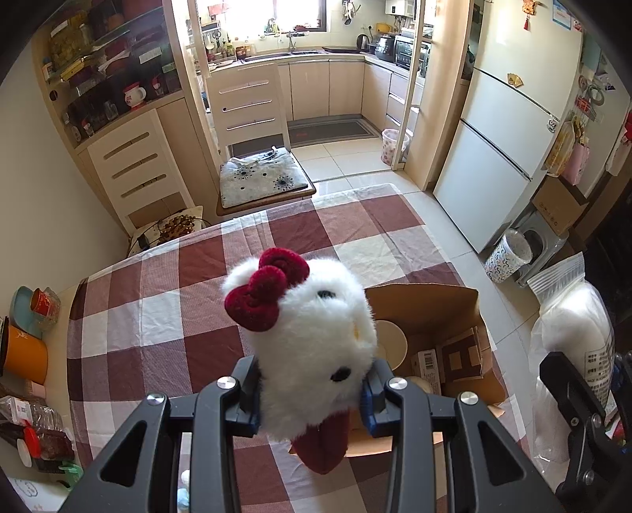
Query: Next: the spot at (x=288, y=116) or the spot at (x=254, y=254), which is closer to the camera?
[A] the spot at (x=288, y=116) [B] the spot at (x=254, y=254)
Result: B
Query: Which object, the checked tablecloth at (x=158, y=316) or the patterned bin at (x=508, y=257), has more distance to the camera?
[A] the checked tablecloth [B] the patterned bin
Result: B
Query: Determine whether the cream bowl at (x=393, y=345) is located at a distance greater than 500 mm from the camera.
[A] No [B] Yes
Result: A
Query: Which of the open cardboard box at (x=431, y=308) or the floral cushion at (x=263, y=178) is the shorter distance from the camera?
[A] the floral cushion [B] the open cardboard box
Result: B
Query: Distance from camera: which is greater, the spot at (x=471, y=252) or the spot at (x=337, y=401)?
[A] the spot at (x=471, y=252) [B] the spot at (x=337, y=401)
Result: A
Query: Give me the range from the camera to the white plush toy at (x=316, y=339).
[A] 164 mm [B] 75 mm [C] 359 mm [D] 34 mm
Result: B
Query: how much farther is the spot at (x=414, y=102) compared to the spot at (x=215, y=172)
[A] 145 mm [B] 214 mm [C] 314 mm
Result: B
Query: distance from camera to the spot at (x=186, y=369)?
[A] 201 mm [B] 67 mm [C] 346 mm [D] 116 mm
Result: C
